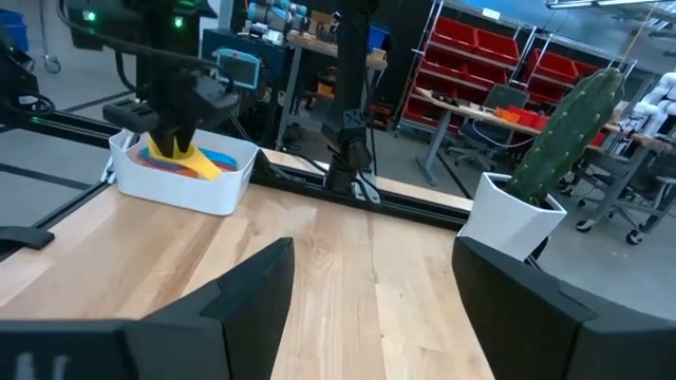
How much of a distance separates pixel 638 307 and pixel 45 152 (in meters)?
3.784

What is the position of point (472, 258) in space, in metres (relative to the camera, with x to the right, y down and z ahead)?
(0.036, 0.018, 0.091)

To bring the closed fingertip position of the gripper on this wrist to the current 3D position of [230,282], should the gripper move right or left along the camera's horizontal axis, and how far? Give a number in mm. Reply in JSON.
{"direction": "left", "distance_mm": 34}

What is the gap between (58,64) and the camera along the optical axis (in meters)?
3.280

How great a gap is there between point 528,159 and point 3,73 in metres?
0.846

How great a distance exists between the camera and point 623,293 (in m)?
2.192

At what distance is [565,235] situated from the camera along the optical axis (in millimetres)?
2792

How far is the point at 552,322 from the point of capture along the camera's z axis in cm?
6.3

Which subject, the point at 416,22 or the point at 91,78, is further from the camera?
the point at 416,22

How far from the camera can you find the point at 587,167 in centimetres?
347.2

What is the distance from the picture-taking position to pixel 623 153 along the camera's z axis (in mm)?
3058

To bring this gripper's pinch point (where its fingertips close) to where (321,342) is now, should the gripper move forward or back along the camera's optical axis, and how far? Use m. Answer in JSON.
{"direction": "forward", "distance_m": 0.251}

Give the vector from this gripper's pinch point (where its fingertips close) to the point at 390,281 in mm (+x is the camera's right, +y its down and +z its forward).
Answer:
(60, 107, 372)

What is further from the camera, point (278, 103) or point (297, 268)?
point (278, 103)

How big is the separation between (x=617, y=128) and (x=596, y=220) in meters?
0.820

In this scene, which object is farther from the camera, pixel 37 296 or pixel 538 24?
pixel 538 24

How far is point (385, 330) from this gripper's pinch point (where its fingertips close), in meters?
0.325

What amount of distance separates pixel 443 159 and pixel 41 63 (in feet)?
13.303

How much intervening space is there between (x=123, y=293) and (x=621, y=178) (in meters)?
3.685

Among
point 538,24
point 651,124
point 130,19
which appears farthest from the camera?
point 538,24

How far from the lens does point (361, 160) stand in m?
0.610

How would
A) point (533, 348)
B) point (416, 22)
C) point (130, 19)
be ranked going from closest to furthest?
point (533, 348) < point (130, 19) < point (416, 22)

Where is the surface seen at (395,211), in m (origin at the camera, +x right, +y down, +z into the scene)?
(0.105, 0.037, 0.651)

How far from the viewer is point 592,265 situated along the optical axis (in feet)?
7.969

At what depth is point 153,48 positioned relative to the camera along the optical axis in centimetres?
39.8

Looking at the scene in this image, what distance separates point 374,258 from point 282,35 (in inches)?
94.16

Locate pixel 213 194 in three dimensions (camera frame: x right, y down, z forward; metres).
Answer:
(-0.182, 0.004, 0.490)
